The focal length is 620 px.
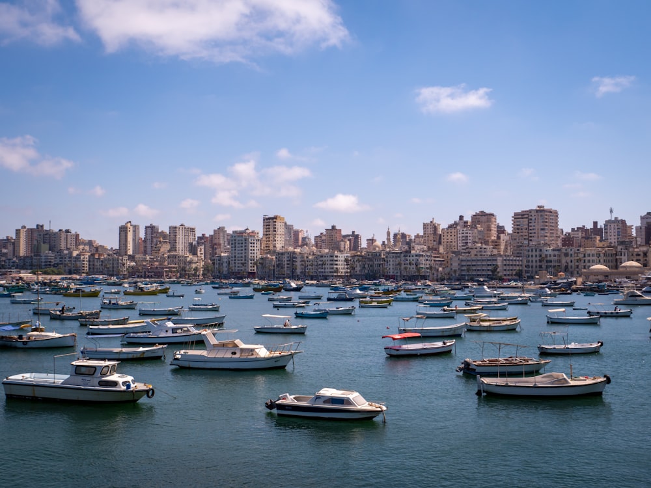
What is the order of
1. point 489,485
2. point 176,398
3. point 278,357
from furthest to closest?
1. point 278,357
2. point 176,398
3. point 489,485

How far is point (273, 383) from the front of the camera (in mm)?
42312

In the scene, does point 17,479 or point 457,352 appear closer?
point 17,479

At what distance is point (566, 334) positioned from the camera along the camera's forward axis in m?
68.4

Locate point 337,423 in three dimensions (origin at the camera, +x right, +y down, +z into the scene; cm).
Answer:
(62, 926, 3195)

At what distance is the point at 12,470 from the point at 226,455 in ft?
29.5

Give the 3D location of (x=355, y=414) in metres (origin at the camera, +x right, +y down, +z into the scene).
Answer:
(1.56, 8.83, 32.09)

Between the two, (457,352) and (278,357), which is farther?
(457,352)

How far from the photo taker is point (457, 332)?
67.6m

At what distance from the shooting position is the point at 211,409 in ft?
117

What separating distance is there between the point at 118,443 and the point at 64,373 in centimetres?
1873

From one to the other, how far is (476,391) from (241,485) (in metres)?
19.6

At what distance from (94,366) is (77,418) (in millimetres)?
3831

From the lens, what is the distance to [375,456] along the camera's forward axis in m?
27.8

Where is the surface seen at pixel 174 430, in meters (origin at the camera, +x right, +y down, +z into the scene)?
(-7.68, 9.51, 31.67)

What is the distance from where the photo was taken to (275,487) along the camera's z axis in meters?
24.6

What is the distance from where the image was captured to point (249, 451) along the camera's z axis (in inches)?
1122

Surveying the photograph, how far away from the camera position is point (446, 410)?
35500 mm

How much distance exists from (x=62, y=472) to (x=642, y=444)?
2633cm

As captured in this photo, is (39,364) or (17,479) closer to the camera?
(17,479)

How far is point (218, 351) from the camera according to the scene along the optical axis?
47.2 metres

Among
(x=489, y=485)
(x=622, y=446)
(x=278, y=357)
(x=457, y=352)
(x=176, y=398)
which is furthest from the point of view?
(x=457, y=352)

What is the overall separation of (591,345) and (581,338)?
1507cm
